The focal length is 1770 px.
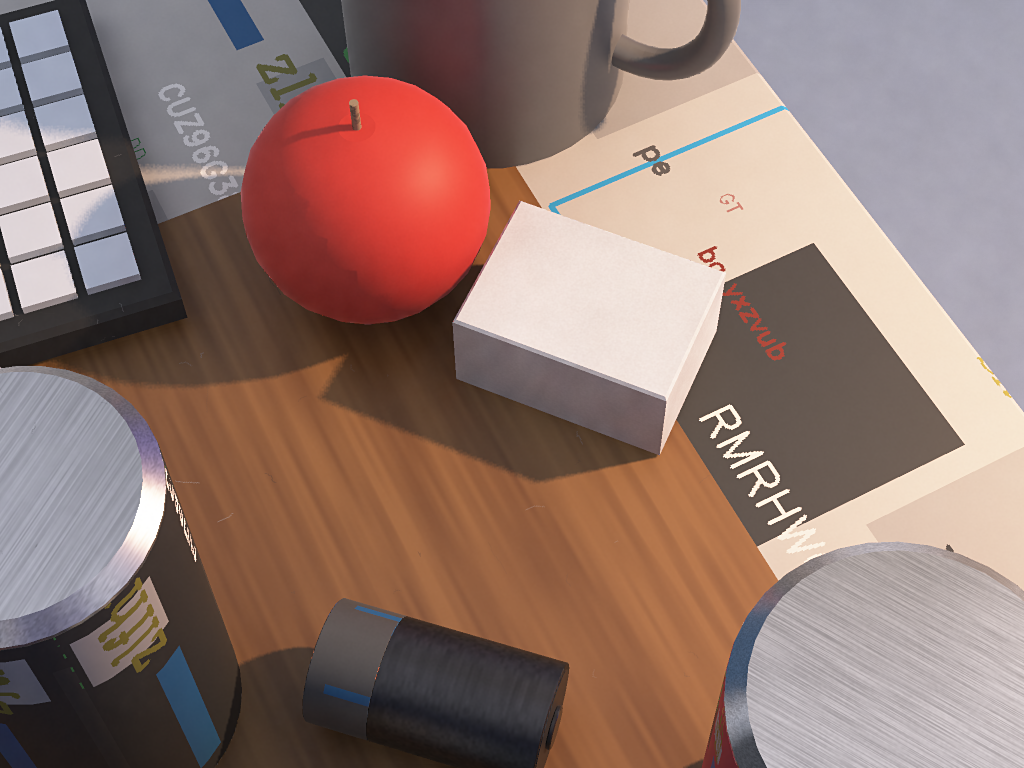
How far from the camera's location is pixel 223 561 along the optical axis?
489 millimetres

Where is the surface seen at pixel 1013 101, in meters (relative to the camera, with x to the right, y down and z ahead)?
(0.486, -0.274, 1.712)

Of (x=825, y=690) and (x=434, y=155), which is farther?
(x=434, y=155)

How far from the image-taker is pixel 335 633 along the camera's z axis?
1.450 ft

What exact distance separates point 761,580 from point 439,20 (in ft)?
0.597

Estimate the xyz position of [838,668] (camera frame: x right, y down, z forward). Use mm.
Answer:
(65, 57, 354)

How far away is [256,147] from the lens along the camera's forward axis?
19.61 inches

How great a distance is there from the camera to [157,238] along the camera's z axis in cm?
53.0

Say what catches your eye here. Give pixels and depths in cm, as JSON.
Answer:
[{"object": "box", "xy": [588, 326], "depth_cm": 49.0}]

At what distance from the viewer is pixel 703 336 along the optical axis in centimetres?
50.3

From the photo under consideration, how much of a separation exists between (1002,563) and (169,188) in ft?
0.906

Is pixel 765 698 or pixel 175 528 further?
pixel 175 528

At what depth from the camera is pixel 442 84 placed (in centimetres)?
52.8

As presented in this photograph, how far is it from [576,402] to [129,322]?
13.5cm

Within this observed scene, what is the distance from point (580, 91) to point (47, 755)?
258 millimetres

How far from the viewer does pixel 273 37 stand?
1.934 feet

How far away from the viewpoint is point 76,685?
1.221 ft
